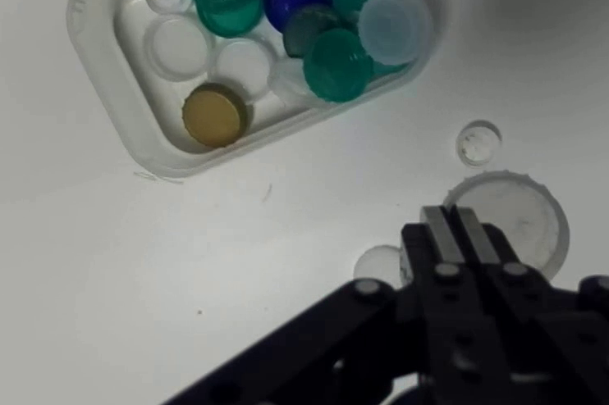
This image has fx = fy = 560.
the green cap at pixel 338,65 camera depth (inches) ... 12.4
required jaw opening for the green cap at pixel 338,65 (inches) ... 1.4
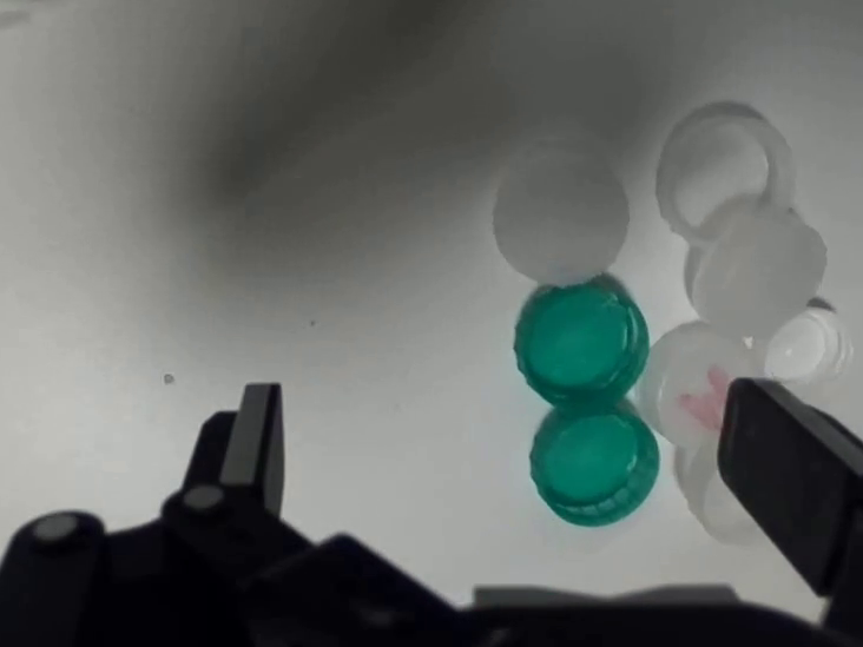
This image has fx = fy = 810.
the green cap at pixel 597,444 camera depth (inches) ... 10.2
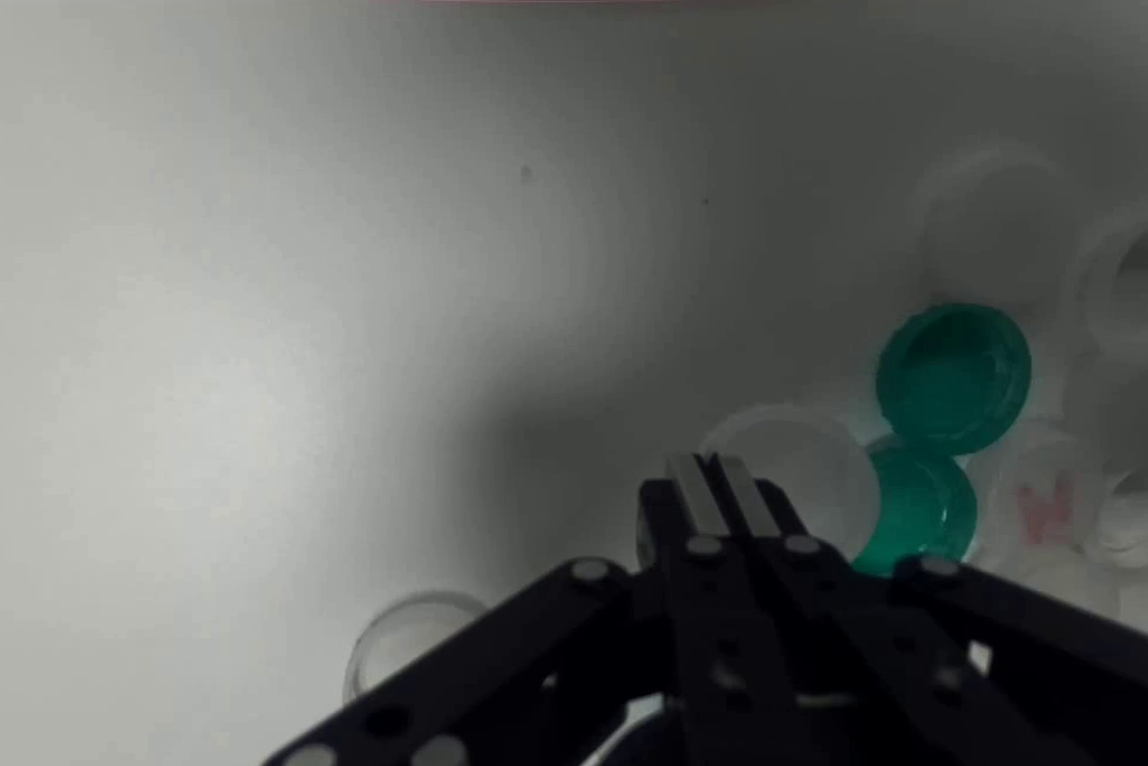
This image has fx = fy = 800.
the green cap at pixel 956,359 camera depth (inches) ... 8.7
